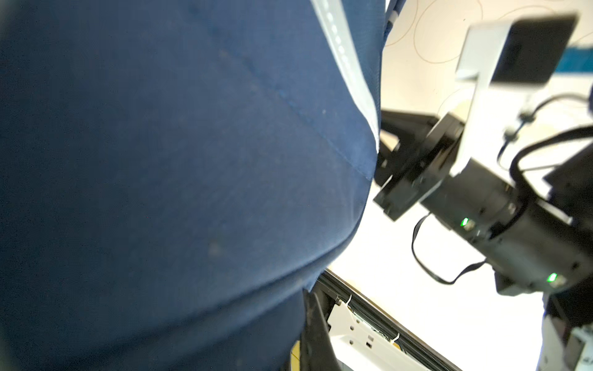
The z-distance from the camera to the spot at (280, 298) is 86 mm.
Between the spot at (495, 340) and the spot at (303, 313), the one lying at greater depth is the spot at (495, 340).
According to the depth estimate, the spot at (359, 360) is 316 mm from the camera.
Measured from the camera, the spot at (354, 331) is 334 mm away.
